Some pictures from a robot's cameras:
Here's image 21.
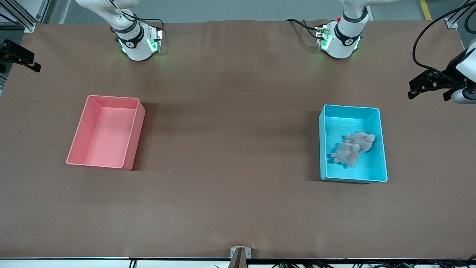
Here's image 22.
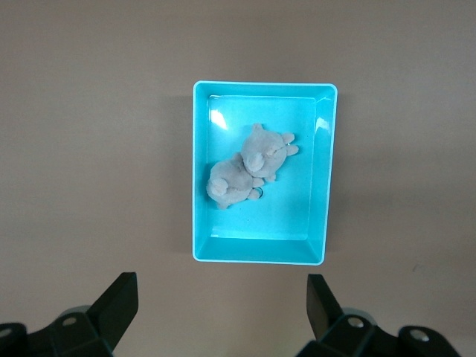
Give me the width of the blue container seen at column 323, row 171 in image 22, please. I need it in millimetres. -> My estimate is 245 mm.
